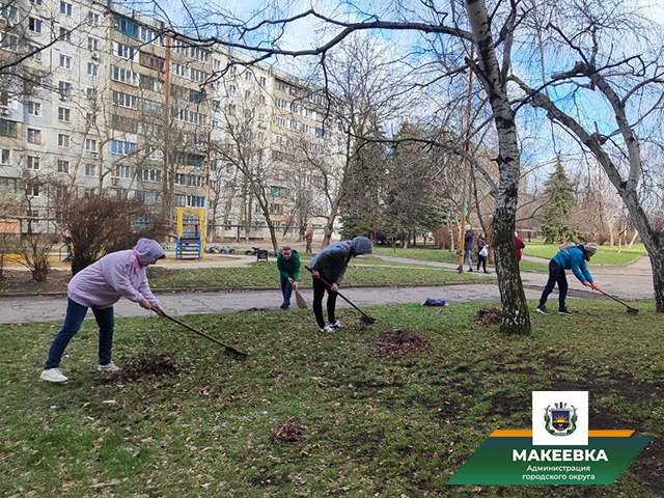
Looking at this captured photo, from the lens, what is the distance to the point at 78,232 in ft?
42.3

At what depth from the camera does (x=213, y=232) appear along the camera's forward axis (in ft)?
152

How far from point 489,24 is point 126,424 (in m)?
6.44

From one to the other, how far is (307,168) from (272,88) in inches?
507

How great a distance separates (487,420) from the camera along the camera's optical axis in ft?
12.9

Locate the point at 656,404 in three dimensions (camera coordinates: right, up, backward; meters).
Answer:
(2.75, -1.32, -4.09)

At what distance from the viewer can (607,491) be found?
2793mm

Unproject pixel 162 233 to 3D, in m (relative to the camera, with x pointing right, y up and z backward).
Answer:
(-5.42, 0.48, -15.39)

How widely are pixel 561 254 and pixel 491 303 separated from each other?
8.61 ft

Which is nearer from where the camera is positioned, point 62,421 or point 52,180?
point 62,421

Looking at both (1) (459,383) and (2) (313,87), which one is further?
(2) (313,87)

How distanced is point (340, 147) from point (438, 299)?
83.5 ft

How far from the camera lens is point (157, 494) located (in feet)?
10.2

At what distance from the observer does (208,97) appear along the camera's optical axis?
27.9 feet

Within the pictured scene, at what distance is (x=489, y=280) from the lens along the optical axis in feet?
60.1

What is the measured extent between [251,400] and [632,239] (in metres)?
61.1

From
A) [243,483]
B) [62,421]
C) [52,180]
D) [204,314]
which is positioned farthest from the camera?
[52,180]

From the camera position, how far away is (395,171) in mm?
13344

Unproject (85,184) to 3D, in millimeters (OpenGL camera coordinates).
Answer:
(-21179, 5573, -41375)

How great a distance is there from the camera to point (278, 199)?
186 ft

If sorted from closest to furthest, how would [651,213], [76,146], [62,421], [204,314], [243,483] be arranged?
[243,483], [62,421], [204,314], [651,213], [76,146]

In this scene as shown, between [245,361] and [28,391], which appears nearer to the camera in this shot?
[28,391]

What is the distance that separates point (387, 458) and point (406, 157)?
10.0 metres
